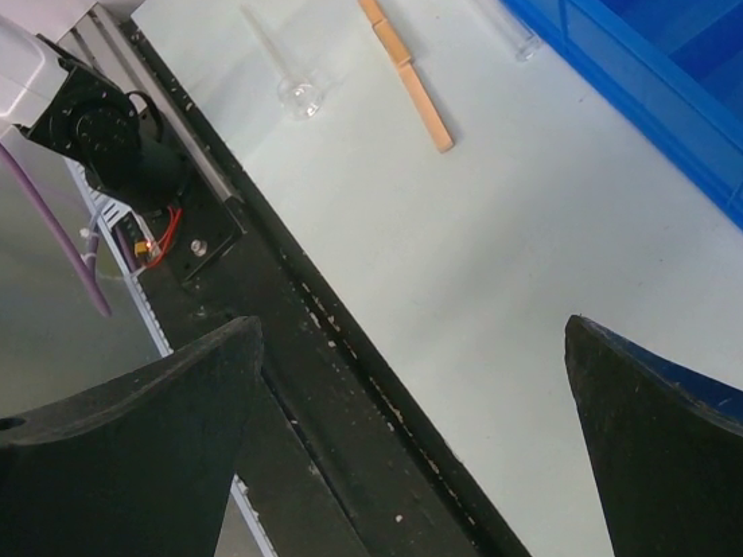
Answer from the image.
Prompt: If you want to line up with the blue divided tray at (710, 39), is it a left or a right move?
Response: right

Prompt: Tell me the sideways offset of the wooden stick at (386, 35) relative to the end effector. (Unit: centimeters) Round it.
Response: 2 cm left

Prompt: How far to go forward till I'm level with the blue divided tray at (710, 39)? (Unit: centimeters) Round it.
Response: 23 cm

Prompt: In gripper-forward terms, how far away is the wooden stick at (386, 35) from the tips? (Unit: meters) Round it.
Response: 0.36 m

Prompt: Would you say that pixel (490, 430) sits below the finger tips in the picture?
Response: yes

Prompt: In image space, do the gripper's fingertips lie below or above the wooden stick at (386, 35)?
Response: below

